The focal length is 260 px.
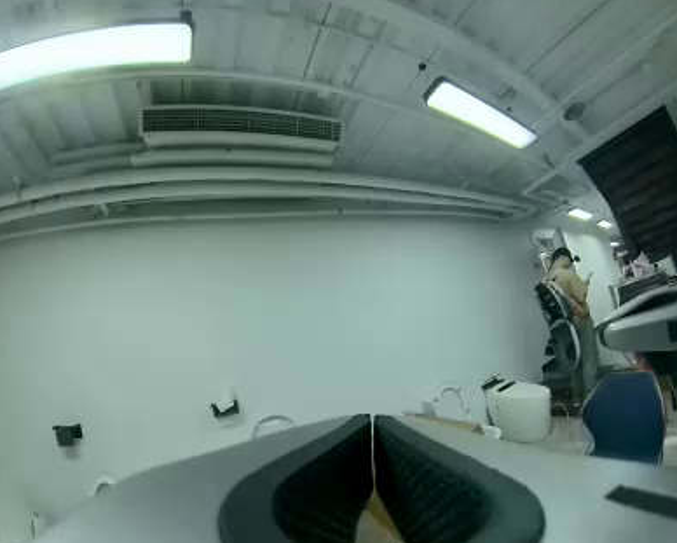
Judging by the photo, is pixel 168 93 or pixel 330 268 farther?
pixel 330 268

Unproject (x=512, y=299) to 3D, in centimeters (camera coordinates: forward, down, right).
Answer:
(307.8, 35.6, 232.6)

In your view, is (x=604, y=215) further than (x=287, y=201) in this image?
Yes

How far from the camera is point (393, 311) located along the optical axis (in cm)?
236.6

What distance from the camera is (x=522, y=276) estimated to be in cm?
335.0

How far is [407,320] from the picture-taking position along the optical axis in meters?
2.386

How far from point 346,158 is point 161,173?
5.057 ft

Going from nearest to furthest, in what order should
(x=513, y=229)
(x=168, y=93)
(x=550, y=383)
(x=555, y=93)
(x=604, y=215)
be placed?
1. (x=168, y=93)
2. (x=555, y=93)
3. (x=550, y=383)
4. (x=513, y=229)
5. (x=604, y=215)

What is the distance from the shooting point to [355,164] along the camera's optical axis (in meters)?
2.540

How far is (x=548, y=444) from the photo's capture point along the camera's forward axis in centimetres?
165.5

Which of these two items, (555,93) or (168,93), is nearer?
(168,93)

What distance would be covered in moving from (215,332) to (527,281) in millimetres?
4046

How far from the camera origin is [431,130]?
2170 mm

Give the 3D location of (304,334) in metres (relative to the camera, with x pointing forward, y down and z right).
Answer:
(2.027, 0.488, -0.271)

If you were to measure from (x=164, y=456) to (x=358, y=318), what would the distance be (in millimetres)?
1793

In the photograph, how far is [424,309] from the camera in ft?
8.196

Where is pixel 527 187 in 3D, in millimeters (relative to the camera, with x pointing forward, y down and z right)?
(2838, -1135, 2408)

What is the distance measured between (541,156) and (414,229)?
187.4cm

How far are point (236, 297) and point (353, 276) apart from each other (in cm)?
99.7

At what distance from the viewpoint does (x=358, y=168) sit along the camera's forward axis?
2586mm

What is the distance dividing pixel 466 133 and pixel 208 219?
2.461 metres

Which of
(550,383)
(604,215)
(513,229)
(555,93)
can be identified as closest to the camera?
(555,93)

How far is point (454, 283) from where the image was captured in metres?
2.765
